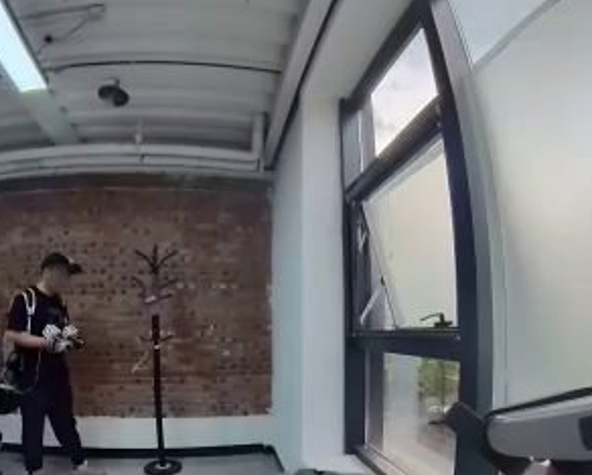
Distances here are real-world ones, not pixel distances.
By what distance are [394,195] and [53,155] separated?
8.647 feet

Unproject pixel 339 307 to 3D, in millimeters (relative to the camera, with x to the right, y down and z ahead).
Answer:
(245, 387, 1671)

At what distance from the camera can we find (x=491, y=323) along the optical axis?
746mm

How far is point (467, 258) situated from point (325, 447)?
1294mm

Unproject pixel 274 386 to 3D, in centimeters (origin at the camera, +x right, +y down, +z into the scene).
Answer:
(-19.6, 125.3, 237.8)

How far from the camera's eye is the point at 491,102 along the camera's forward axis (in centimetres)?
92.7

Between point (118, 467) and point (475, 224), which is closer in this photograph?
point (475, 224)

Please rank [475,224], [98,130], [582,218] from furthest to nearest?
[98,130] → [475,224] → [582,218]

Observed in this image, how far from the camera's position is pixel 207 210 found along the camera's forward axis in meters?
2.84

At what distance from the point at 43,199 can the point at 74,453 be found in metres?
2.23

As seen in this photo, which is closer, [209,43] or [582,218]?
[582,218]

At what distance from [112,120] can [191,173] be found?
0.87 meters

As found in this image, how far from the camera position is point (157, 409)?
6.475 ft

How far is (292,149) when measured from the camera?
88.42 inches

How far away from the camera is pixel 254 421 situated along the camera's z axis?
2.37m

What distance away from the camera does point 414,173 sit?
1.39 metres

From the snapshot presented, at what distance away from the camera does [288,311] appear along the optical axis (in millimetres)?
1953

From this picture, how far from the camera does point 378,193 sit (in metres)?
1.68

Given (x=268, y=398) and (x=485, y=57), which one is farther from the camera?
(x=268, y=398)

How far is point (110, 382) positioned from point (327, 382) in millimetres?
1940

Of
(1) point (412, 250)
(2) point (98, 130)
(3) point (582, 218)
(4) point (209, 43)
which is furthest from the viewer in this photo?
(2) point (98, 130)

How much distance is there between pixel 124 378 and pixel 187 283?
0.99 meters

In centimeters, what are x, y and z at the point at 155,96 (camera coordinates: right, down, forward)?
(-111.7, -117.0, 238.9)
